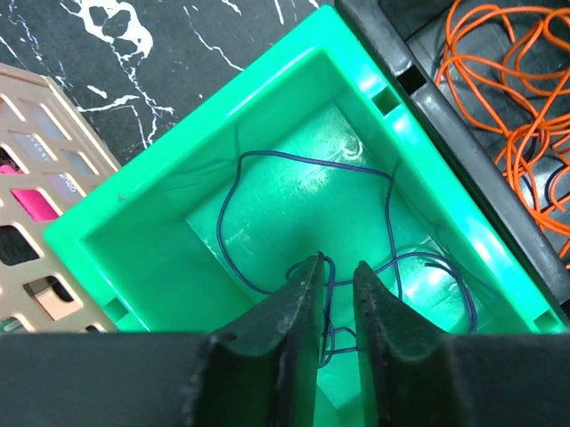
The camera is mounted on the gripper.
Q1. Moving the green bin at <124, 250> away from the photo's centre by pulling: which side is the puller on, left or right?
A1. Left.

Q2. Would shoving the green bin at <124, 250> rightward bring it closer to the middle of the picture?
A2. Yes.

